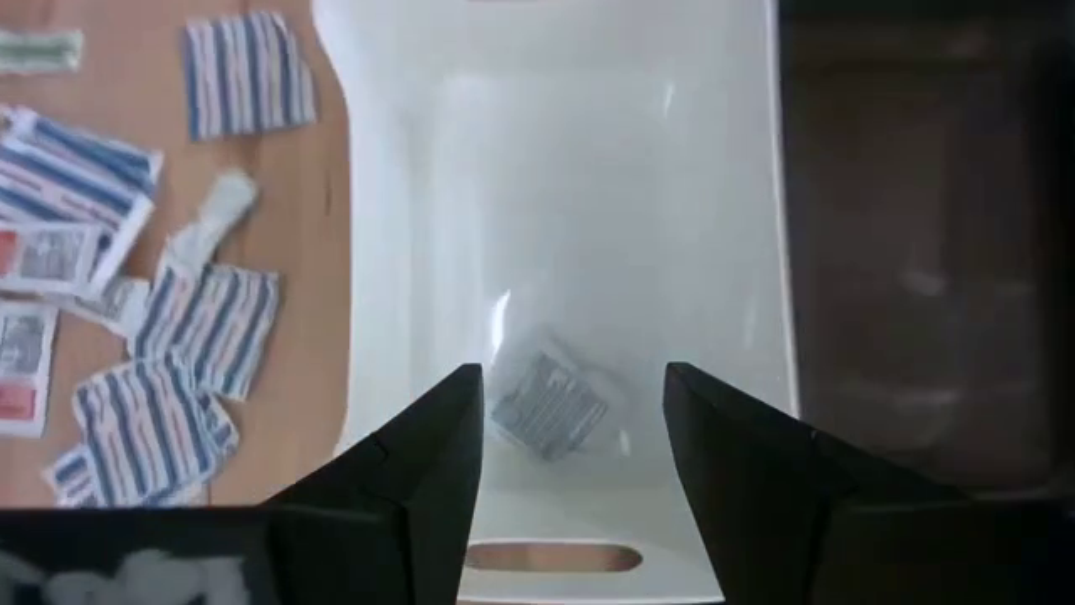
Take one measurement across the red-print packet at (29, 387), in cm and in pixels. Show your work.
Actual size ≈ 6.2 cm
Edge pixels: (29, 303), (29, 436)
Size in the image = 436 − 303 = 133 px
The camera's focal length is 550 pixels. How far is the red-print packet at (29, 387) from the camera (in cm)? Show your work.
Depth = focal length × actual size / size in the image = 550 × 6.2 / 133 = 25.6 cm
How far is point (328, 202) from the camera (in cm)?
24.8
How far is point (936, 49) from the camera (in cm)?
21.6
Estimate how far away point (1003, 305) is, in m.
0.21
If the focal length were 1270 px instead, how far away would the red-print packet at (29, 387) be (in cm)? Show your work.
Depth = focal length × actual size / size in the image = 1270 × 6.2 / 133 = 59.2 cm
